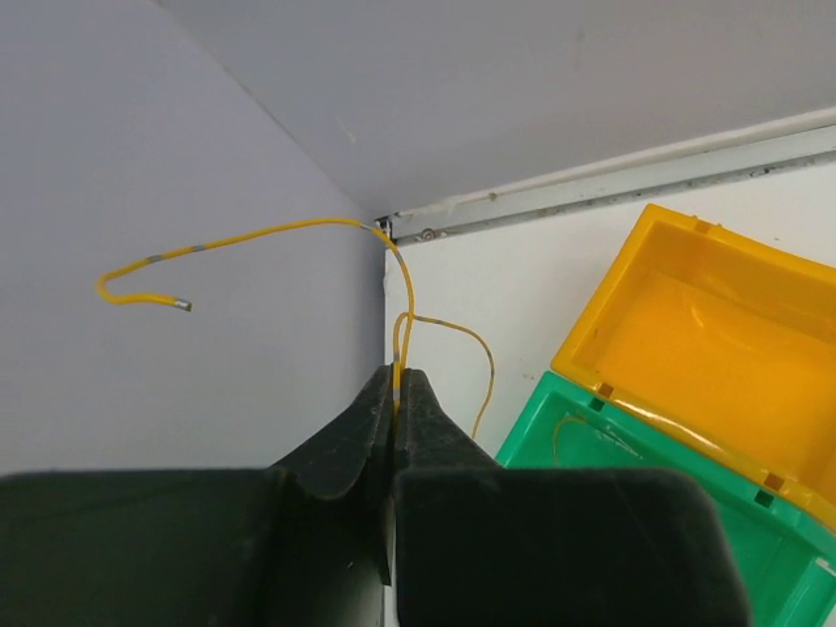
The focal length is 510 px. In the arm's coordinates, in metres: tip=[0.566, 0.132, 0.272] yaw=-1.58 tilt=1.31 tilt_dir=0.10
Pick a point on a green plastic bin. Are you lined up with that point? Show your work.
Green plastic bin: pixel (567, 427)
Where the gripper would land if lowered straight down: (520, 454)
Error right in the picture: about 0.021 m
Error up in the picture: about 0.026 m
Picture right, in the arm's axes = (cos(yaw), sin(yaw)) = (cos(-1.58), sin(-1.58)) = (-0.009, -1.000)
Picture up, in the arm's axes = (-sin(yaw), cos(yaw)) = (1.000, -0.009)
Move = error right * picture right + error up * picture up = 0.021 * (-0.009, -1.000) + 0.026 * (1.000, -0.009) = (0.026, -0.021) m
Target = tip + move = (0.566, 0.132) + (0.026, -0.021) = (0.592, 0.111) m
Length of the move = sqrt(0.026^2 + (-0.021)^2) = 0.033 m
Lined up (within 0.02 m)? 0.033 >= 0.02, so no
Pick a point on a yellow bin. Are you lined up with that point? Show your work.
Yellow bin: pixel (703, 333)
Where the gripper would land if lowered straight down: (520, 454)
Error right in the picture: about 0.118 m
Error up in the picture: about 0.084 m
Picture right, in the arm's axes = (cos(yaw), sin(yaw)) = (cos(-1.58), sin(-1.58)) = (-0.009, -1.000)
Picture up, in the arm's axes = (-sin(yaw), cos(yaw)) = (1.000, -0.009)
Move = error right * picture right + error up * picture up = 0.118 * (-0.009, -1.000) + 0.084 * (1.000, -0.009) = (0.083, -0.119) m
Target = tip + move = (0.566, 0.132) + (0.083, -0.119) = (0.649, 0.013) m
Length of the move = sqrt(0.083^2 + (-0.119)^2) = 0.145 m
Lined up (within 0.02 m)? 0.145 >= 0.02, so no
